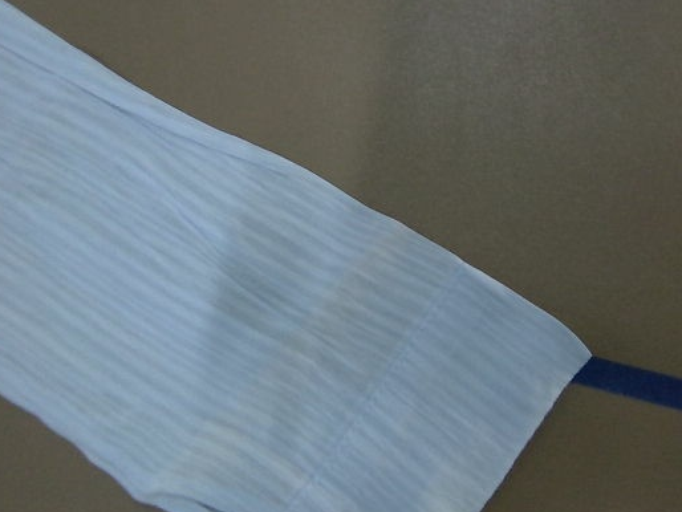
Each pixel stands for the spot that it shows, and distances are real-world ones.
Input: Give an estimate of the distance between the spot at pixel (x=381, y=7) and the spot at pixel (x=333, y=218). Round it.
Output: ~3 inches.
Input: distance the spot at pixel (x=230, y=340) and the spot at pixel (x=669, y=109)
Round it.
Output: ~7 inches.
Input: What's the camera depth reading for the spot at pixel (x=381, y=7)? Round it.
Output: ~8 inches.
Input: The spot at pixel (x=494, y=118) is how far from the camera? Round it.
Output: ~8 inches.
